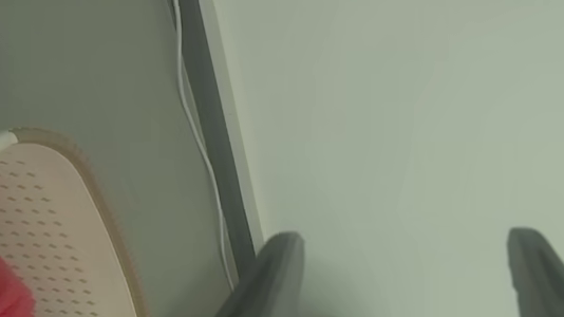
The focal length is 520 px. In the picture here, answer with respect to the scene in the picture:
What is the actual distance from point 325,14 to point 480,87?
0.234 meters

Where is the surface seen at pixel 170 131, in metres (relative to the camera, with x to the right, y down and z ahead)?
(-0.156, -0.037, 0.819)

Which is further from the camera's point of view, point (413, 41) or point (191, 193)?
point (191, 193)

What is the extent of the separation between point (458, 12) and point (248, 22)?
0.301 m

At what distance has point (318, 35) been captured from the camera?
753 mm

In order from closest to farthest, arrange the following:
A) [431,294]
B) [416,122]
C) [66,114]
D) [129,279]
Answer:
1. [129,279]
2. [66,114]
3. [416,122]
4. [431,294]

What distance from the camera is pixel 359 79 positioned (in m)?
0.754

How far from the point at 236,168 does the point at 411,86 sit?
33.0cm

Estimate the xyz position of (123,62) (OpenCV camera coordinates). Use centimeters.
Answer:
(-19.3, -11.8, 72.6)

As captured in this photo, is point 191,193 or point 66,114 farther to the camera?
point 191,193

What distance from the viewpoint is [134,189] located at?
2.456 feet

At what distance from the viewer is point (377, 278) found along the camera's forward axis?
901mm

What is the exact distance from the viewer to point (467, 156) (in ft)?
2.397

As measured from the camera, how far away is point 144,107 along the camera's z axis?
76.7 centimetres

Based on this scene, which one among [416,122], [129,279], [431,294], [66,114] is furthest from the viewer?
[431,294]

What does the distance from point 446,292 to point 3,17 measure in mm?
708

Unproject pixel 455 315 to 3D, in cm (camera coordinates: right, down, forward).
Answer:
(30.3, 27.9, 86.2)

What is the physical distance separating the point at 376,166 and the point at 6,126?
467 mm

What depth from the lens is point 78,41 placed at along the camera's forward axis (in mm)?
663

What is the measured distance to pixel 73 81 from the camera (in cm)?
65.7

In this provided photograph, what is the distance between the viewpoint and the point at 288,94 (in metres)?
0.813

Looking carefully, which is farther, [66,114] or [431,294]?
[431,294]

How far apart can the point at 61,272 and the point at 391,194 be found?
0.472 m
